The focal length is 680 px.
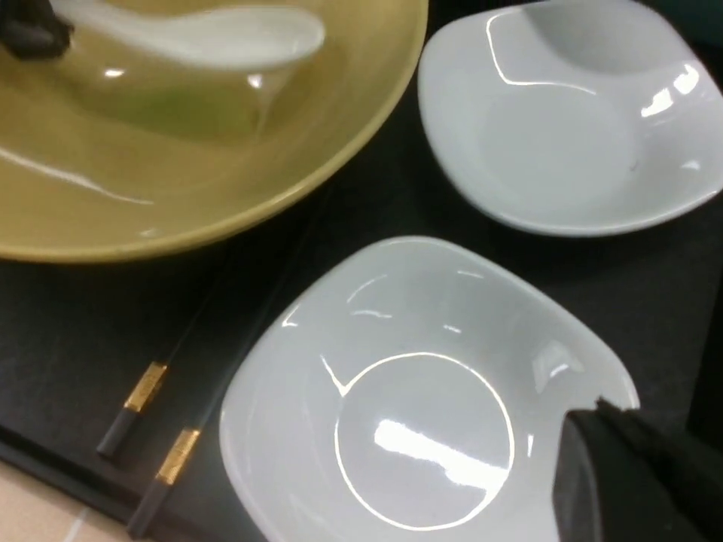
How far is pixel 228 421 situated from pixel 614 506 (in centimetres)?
16.7

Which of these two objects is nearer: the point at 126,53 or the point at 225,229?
the point at 225,229

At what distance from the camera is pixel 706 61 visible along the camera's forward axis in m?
0.330

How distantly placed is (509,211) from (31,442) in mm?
205

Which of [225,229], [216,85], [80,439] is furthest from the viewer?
[216,85]

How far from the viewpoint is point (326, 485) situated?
237 millimetres

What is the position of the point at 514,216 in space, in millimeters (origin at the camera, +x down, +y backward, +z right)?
(-21, -269, 60)

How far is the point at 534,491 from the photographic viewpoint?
9.28 inches

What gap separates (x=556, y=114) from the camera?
31.9 centimetres

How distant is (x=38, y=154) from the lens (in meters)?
0.306

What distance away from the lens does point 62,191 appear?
295 millimetres

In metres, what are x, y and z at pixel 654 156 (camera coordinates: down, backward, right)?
(-0.050, -0.302, 0.128)

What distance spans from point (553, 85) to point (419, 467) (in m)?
0.190

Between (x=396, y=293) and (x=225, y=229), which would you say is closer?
(x=225, y=229)

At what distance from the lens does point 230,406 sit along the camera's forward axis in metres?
0.234

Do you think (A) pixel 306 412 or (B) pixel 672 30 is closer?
(A) pixel 306 412

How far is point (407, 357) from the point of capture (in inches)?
10.31

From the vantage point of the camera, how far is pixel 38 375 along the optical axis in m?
0.271

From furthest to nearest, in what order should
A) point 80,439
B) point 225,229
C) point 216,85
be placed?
point 216,85, point 80,439, point 225,229

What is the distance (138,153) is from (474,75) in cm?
16.0

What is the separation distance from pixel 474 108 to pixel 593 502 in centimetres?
25.0

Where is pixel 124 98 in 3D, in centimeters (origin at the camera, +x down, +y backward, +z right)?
(-8.4, -33.8, -11.6)

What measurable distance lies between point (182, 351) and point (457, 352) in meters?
0.109
